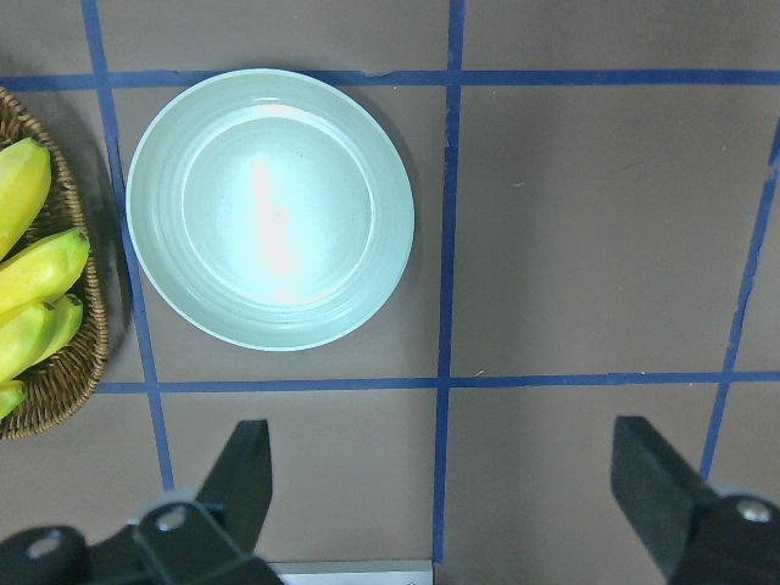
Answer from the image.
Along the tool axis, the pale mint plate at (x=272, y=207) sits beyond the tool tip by 26 centimeters.
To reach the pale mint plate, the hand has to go left.
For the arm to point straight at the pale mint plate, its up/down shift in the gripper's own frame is 4 centimeters up.
